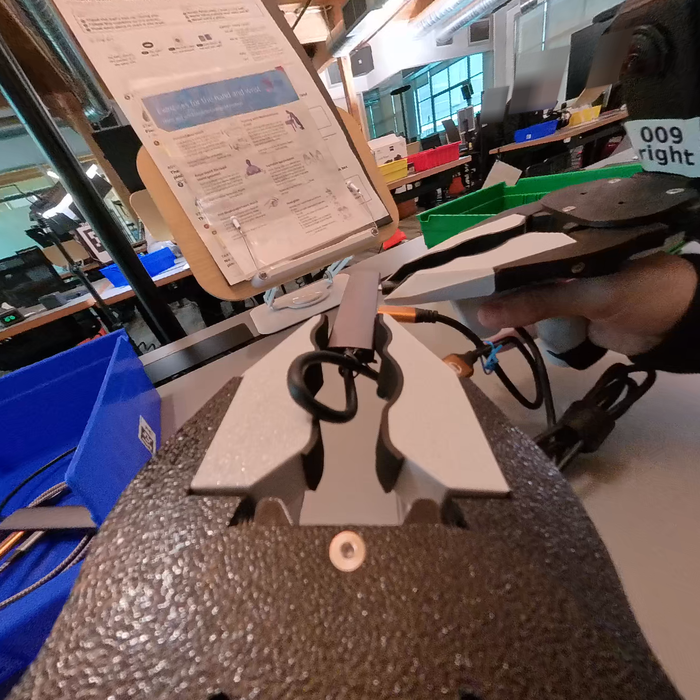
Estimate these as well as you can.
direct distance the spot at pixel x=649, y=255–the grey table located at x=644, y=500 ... 13.5 cm
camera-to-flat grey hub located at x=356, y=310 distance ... 15.0 cm
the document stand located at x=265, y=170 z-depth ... 42.9 cm
